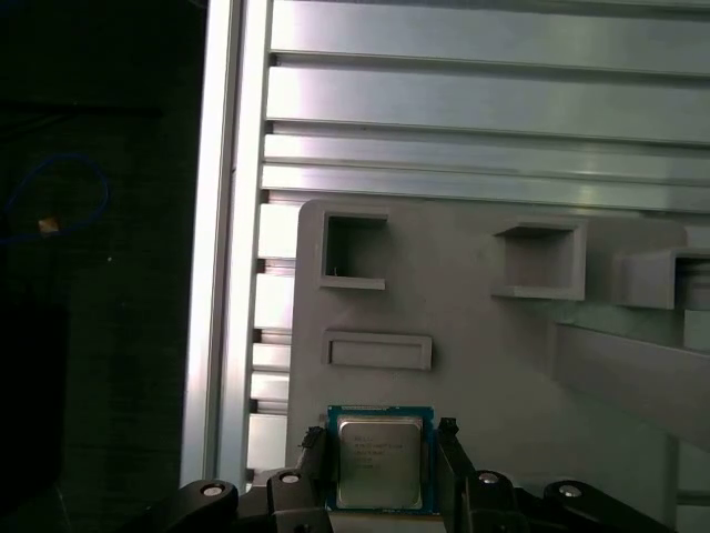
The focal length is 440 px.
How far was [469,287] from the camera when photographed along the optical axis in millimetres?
244

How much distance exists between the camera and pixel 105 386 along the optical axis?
43.55 inches

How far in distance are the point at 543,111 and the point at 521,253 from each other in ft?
0.277

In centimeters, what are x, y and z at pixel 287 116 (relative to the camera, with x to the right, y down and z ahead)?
(-3.8, -9.1, 25.4)

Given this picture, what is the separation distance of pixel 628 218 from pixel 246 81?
0.759 feet

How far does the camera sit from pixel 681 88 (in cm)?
25.2

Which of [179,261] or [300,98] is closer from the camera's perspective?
[300,98]

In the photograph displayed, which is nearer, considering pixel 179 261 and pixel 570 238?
pixel 570 238

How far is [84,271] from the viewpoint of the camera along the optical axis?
1117 millimetres

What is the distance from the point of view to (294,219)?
0.826ft

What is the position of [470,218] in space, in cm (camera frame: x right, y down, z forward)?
(6.5, -3.0, 24.5)

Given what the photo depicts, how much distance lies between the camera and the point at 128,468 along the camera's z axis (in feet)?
3.613

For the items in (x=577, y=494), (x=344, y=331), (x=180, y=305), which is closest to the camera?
(x=577, y=494)

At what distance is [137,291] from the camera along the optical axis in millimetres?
1114

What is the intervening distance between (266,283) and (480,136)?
15.0 centimetres

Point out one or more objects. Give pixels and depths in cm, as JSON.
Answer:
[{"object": "ribbed aluminium table", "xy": [476, 110], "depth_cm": 25.2}, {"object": "matte grey fixture", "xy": [476, 368], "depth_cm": 24.3}, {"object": "cpu", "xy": [378, 461], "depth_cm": 14.5}]

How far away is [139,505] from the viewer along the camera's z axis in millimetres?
1100

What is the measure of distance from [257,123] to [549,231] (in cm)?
16.9
